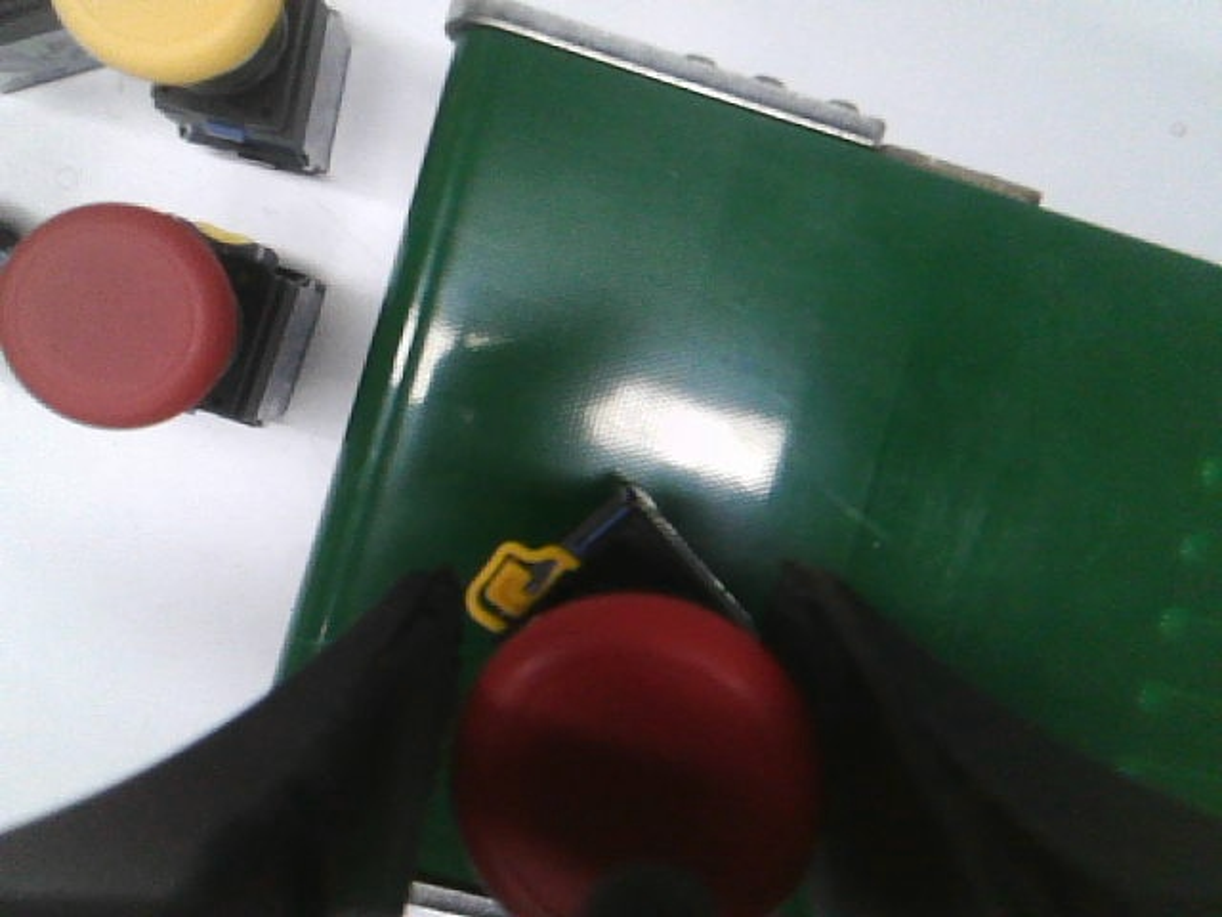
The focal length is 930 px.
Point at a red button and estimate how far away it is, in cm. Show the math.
Location: (117, 295)
Opposite edges: (119, 205), (119, 426)
Size in the image = 426 − 205 = 221 px
True size ≈ 3.7 cm
Distance from the camera = focal length × true size ÷ size in the image = 930 × 3.7 ÷ 221 = 15.6 cm
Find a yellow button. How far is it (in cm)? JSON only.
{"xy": [180, 42], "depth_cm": 15.7}
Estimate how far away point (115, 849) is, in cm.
6.1
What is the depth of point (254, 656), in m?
0.234
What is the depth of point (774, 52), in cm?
23.8
